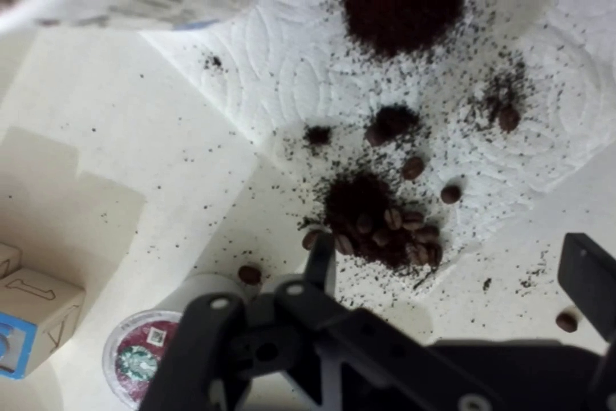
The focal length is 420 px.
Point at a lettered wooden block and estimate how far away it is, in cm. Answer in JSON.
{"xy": [40, 311], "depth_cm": 17.4}
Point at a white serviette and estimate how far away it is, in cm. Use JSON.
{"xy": [547, 137], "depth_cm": 17.6}
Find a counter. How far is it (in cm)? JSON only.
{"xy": [187, 154], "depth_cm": 17.9}
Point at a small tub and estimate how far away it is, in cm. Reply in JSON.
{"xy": [137, 362], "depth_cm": 15.4}
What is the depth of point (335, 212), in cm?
18.5
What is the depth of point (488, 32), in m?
0.165
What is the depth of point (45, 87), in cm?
17.1
